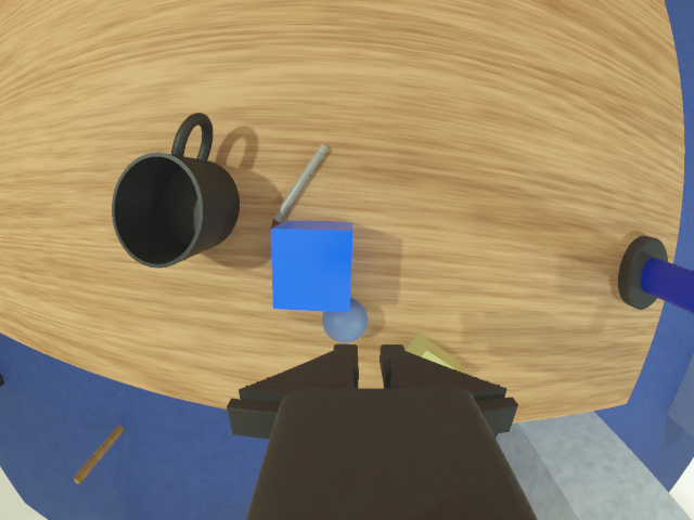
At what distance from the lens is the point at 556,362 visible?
0.309 m

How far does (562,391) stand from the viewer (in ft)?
1.046

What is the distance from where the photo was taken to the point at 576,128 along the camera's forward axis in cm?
25.5

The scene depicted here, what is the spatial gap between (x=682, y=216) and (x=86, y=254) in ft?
7.991

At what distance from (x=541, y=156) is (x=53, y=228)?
21.81 inches

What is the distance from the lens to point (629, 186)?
265 mm

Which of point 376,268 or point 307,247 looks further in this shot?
point 376,268

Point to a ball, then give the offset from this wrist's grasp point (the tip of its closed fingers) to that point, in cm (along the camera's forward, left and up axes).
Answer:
[346,323], offset (11.6, 1.0, -0.9)

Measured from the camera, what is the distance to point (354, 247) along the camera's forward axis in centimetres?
28.3

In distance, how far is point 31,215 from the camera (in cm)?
27.7

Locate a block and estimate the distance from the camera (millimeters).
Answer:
(311,265), 220 millimeters

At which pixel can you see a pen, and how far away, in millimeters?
[299, 184], 265 millimeters

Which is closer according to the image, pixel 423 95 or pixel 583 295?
pixel 423 95

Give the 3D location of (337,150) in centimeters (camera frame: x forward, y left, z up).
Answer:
(26.6, 0.8, 9.4)

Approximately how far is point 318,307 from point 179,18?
319mm

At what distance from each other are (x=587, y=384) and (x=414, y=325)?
268 mm

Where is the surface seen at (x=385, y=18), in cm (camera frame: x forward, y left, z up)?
(23.8, -3.5, 22.2)

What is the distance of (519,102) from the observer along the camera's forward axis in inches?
9.93

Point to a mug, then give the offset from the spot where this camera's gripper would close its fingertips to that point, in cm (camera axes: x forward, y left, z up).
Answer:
(170,202), offset (13.1, 17.7, 9.7)

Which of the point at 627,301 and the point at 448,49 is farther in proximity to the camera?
the point at 627,301

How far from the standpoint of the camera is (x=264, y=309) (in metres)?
0.297
